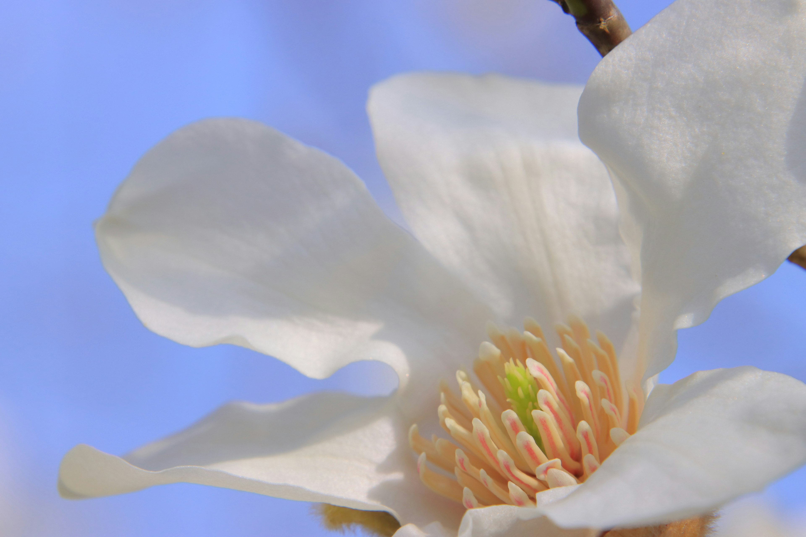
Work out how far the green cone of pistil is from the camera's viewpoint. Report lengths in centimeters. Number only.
11.2
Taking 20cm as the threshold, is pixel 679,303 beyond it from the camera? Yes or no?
no
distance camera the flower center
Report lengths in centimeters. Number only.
11.2
